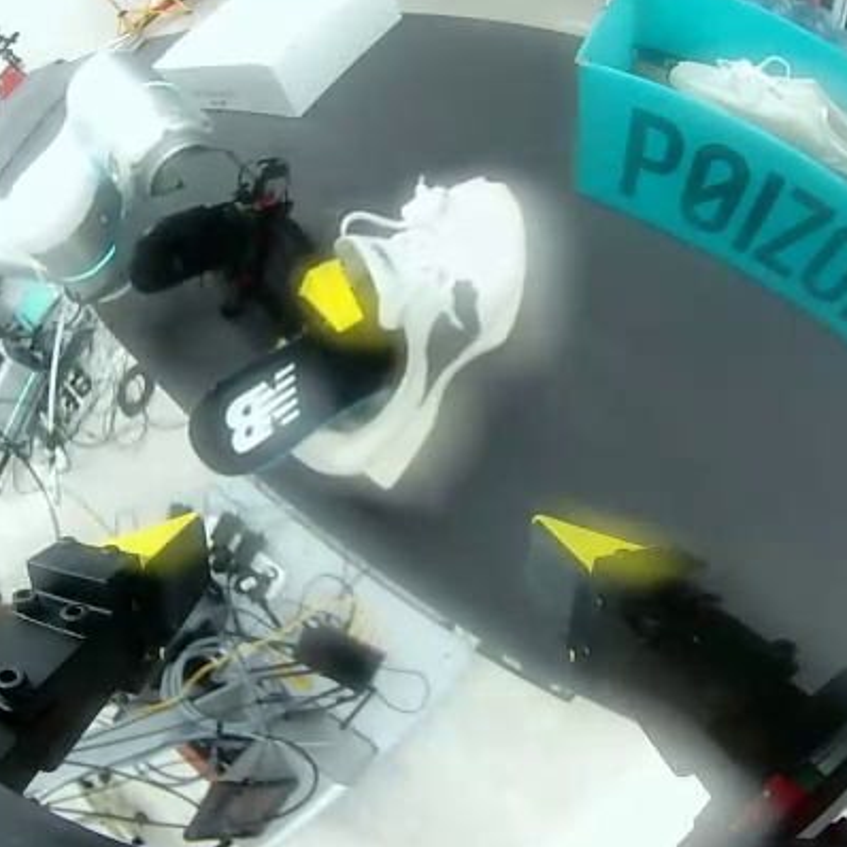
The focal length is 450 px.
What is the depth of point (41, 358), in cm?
165.1
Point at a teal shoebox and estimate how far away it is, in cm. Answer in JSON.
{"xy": [724, 216], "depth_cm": 28.1}
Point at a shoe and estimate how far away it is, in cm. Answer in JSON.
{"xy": [441, 269], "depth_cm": 31.8}
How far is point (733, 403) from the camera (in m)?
0.286
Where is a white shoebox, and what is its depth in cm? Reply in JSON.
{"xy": [281, 41], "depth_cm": 49.8}
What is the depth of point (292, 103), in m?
0.546
